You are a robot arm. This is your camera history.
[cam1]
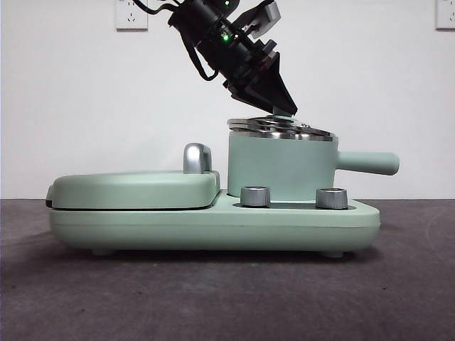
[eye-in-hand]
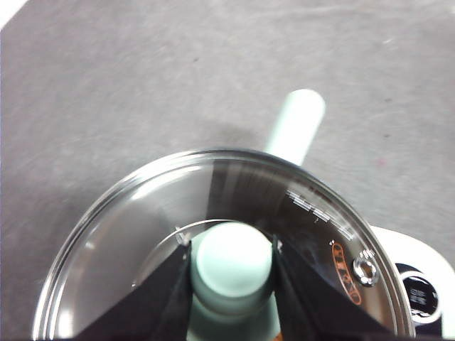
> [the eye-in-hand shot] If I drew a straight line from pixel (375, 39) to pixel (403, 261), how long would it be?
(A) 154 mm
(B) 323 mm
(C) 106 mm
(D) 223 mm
(B) 323 mm
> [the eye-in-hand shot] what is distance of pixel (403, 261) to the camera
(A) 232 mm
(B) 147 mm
(A) 232 mm
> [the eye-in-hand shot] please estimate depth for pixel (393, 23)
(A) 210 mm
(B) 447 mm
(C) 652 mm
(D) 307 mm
(B) 447 mm
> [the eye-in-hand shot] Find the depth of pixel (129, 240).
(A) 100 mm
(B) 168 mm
(B) 168 mm
